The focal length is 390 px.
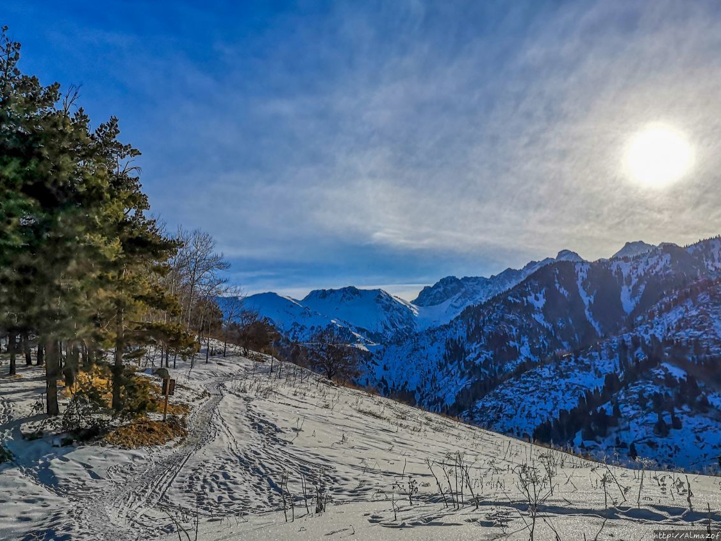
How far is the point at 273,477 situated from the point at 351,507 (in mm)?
3716

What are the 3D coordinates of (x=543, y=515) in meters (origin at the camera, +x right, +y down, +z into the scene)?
(2.63, 3.52, 5.53)

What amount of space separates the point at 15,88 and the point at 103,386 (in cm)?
1032

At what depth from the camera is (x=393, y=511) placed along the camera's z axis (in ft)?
21.2

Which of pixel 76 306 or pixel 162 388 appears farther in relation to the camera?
pixel 162 388

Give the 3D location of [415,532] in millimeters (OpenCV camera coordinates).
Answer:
(757, 3577, 5289)

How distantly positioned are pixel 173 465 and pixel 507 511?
30.2ft

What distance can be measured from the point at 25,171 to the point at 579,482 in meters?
17.1

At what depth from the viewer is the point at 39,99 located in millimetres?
13272

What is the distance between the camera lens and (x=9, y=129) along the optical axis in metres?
12.1

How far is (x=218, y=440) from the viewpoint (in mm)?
13416

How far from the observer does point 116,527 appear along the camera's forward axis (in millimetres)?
7288

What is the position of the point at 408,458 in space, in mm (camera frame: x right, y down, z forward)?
(1571, 6114, 12586)

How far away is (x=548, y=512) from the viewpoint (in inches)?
225

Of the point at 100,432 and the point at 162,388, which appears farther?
the point at 162,388

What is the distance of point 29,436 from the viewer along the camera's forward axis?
11.3 metres

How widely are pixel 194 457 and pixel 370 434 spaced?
7220mm

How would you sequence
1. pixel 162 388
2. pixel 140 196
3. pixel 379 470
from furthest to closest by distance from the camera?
pixel 162 388, pixel 140 196, pixel 379 470

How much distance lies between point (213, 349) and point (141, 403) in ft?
118

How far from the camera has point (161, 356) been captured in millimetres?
31774

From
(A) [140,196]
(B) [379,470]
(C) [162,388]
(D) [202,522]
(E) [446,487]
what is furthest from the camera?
(C) [162,388]

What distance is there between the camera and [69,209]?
1236 centimetres

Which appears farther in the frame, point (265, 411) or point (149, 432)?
point (265, 411)
